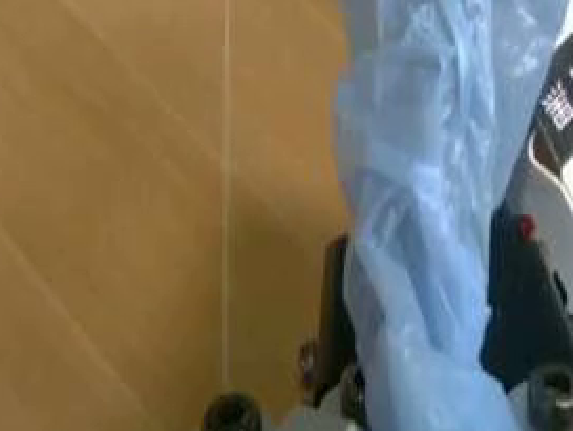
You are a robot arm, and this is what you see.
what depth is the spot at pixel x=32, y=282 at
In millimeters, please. 499
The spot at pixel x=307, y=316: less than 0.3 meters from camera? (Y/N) N
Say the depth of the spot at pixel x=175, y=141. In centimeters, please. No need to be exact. 55
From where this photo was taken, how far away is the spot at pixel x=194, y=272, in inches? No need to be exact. 20
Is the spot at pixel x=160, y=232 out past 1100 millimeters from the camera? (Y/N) N
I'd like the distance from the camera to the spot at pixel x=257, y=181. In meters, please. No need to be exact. 0.54
